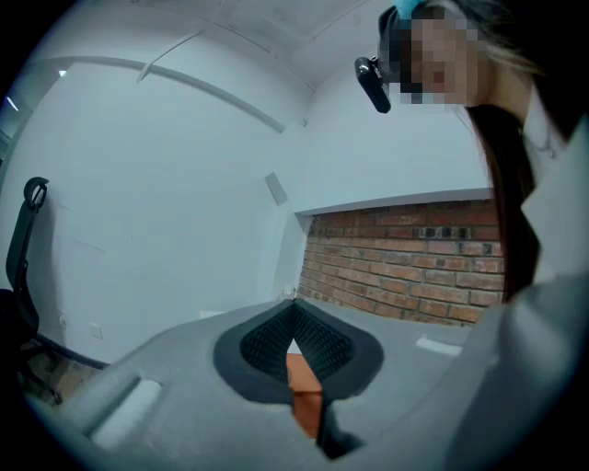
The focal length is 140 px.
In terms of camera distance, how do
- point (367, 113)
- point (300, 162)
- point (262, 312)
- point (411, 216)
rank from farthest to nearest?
point (300, 162)
point (367, 113)
point (411, 216)
point (262, 312)

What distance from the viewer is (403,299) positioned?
45.3 cm

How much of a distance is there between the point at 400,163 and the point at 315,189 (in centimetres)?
48.8

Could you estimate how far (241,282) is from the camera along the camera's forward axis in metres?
0.834

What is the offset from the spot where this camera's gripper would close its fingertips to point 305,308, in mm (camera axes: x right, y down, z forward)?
(0, 1, -18)

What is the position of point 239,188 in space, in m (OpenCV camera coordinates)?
(-0.355, -0.295, 0.855)

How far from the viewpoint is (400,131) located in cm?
46.1

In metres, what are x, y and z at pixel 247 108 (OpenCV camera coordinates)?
(-0.365, -0.976, 0.836)

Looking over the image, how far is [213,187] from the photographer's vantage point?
0.753 m

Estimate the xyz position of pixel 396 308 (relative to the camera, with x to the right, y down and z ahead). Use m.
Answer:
(0.427, 0.317, 0.464)

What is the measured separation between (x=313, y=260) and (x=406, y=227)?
0.576m

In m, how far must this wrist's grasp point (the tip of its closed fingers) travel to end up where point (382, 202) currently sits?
0.599

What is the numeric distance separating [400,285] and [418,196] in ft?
1.196

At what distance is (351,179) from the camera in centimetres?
63.7

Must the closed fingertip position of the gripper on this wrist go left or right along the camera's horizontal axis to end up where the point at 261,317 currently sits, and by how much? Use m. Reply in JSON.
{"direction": "left", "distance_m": 0.028}

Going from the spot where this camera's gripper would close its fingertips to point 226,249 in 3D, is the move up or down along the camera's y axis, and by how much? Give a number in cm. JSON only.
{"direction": "down", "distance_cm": 4.8}

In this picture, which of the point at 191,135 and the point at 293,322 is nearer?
the point at 293,322

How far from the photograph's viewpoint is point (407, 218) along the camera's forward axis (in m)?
0.522

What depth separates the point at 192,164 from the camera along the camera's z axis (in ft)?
2.193

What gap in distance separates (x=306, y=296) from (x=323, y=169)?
0.827 meters

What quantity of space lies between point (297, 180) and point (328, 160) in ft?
0.905

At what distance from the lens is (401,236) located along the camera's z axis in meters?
0.527

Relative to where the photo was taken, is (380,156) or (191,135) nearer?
(380,156)

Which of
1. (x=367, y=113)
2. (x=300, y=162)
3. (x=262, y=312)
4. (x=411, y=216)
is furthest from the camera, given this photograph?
(x=300, y=162)

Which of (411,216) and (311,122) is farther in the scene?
(311,122)

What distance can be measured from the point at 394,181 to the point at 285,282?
83.7 cm

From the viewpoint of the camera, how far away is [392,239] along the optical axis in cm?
55.9
